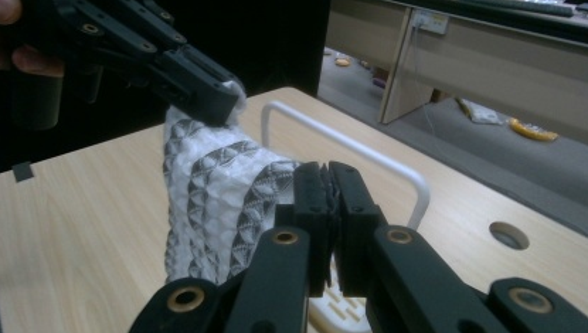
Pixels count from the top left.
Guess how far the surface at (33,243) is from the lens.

It's about 363 mm away.

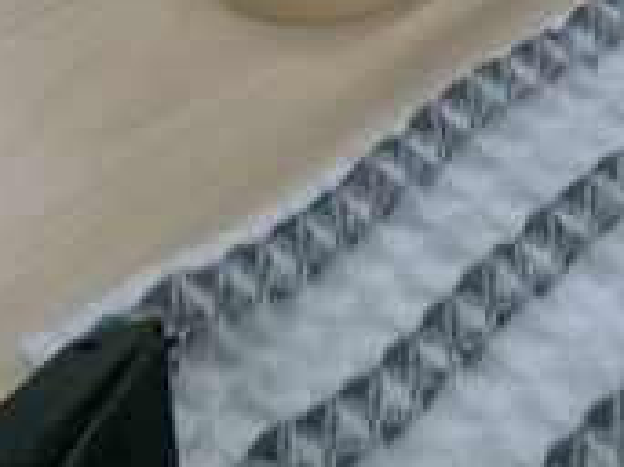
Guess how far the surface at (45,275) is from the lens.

It's about 174 mm away.

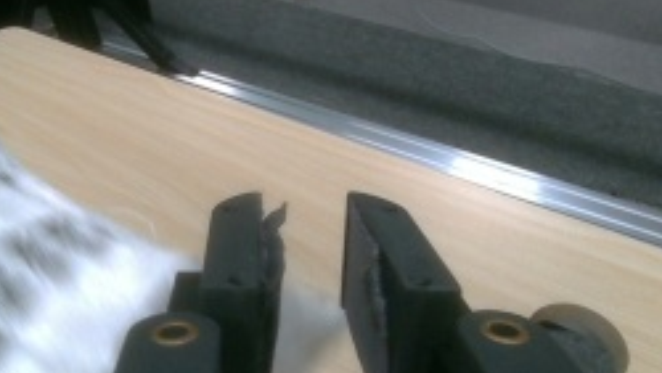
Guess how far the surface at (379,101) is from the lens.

It's about 1409 mm away.

